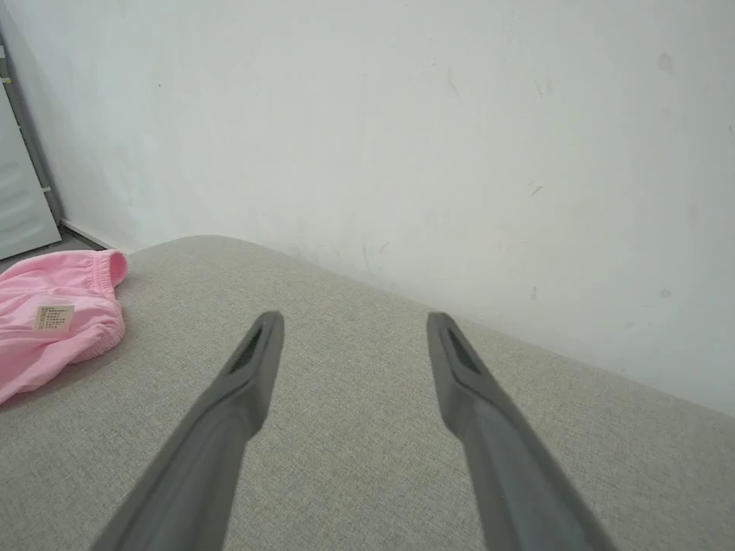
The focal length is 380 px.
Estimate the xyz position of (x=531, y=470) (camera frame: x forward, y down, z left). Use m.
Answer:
(0.063, 0.032, -0.027)

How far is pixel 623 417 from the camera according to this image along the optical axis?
308mm

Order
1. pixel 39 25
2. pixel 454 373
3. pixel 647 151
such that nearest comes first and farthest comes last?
pixel 454 373 < pixel 647 151 < pixel 39 25

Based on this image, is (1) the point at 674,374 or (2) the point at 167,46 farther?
(2) the point at 167,46

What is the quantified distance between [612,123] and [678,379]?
0.953 feet

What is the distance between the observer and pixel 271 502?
0.726 ft

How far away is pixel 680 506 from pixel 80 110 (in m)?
1.439

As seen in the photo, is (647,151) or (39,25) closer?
(647,151)

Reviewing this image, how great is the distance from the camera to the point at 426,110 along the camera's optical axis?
0.470 meters

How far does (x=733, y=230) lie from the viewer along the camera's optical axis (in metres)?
0.345

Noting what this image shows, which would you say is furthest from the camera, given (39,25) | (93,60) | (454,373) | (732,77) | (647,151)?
(39,25)

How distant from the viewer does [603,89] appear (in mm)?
361

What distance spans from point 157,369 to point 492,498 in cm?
32.4

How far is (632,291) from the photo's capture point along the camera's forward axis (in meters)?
0.415

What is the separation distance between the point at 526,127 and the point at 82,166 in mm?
1356

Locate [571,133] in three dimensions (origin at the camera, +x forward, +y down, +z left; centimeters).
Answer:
(39.0, -14.6, -21.0)

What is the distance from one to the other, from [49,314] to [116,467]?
5.97 inches

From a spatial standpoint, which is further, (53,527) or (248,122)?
(248,122)

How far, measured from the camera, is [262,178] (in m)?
0.695

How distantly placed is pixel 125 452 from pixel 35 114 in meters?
1.591

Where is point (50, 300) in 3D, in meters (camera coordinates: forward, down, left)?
(0.329, 0.023, 0.289)

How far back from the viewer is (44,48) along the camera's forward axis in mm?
1021

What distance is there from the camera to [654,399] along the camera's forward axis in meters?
0.337
